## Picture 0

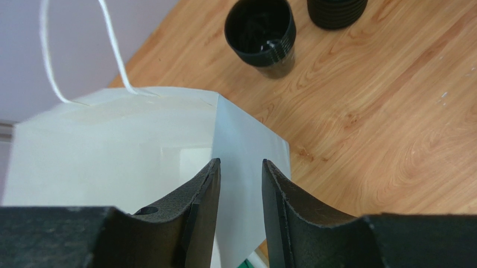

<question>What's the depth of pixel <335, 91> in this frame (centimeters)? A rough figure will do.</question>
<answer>About 39 centimeters</answer>
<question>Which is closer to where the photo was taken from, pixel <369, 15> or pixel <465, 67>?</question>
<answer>Pixel <465, 67></answer>
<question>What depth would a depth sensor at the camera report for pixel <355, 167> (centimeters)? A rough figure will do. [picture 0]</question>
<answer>About 36 centimeters</answer>
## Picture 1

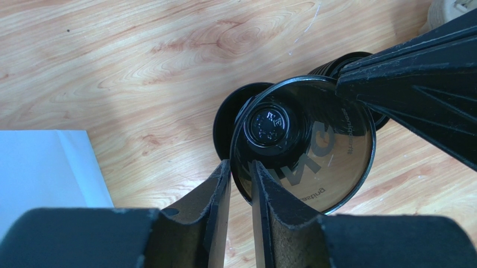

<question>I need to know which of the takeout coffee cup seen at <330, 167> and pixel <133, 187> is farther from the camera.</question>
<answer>Pixel <133, 187></answer>
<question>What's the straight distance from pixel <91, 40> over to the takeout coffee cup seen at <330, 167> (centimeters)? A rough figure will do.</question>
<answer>About 33 centimeters</answer>
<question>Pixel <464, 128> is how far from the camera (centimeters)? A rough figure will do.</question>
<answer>About 11 centimeters</answer>
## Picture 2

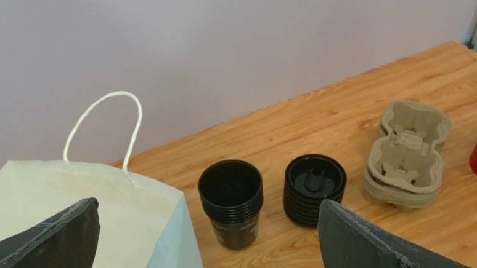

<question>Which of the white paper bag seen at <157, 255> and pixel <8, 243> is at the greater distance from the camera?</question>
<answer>The white paper bag seen at <157, 255></answer>
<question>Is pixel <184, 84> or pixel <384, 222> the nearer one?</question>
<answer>Pixel <384, 222></answer>
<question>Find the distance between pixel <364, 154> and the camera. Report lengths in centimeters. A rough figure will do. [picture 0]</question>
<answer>About 36 centimeters</answer>
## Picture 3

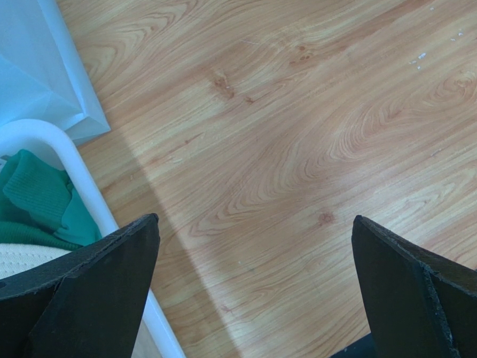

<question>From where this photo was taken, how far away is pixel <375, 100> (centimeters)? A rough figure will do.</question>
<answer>About 35 centimeters</answer>
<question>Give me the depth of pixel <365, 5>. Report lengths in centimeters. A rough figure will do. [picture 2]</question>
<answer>About 83 centimeters</answer>
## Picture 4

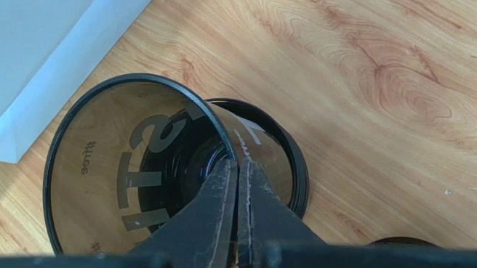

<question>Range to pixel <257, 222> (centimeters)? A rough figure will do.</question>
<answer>About 9 centimeters</answer>
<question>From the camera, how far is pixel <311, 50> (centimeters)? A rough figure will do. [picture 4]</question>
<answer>About 38 centimeters</answer>
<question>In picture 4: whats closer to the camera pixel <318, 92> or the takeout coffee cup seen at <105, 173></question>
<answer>The takeout coffee cup seen at <105, 173></answer>
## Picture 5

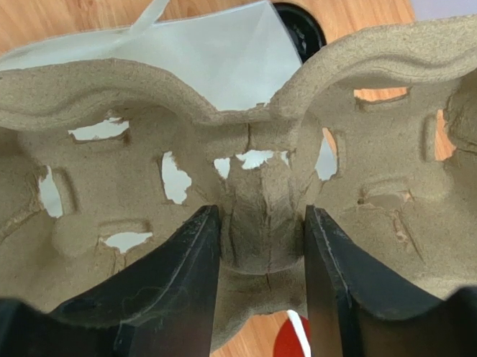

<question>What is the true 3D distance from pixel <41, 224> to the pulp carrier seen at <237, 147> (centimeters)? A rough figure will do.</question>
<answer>About 9 centimeters</answer>
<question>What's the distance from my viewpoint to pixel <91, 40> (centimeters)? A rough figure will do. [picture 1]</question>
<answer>About 32 centimeters</answer>
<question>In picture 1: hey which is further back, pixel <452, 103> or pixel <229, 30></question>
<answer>Pixel <229, 30></answer>
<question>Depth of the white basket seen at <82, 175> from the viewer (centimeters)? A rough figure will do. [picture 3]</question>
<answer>About 25 centimeters</answer>
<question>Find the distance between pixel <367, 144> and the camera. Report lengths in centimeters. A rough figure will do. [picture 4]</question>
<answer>About 35 centimeters</answer>
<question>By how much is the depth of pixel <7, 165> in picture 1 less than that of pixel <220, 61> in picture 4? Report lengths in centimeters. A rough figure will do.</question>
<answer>21 centimeters</answer>
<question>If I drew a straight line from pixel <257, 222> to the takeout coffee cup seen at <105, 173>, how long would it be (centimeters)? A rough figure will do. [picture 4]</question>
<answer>About 14 centimeters</answer>
